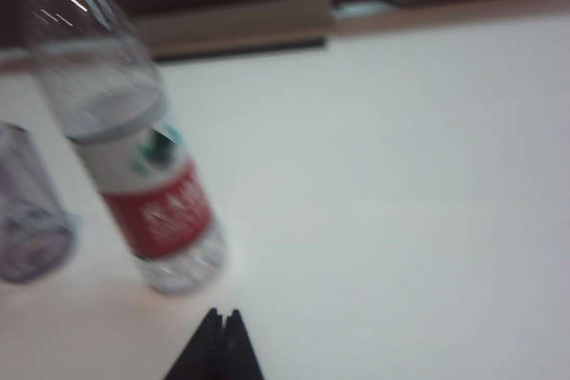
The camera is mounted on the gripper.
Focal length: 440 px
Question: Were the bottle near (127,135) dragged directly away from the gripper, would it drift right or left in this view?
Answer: left

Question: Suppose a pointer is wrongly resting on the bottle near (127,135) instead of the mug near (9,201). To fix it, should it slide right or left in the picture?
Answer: left

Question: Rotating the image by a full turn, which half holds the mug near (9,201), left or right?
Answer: left

